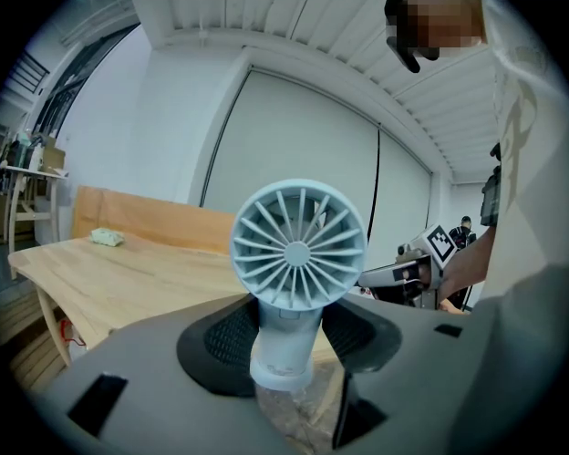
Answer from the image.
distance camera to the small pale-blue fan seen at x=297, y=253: 8.1 cm
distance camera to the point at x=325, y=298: 7.9 cm
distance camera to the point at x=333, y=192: 7.4 cm
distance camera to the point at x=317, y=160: 123.3 cm
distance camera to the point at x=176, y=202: 74.7 cm
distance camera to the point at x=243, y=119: 102.7 cm
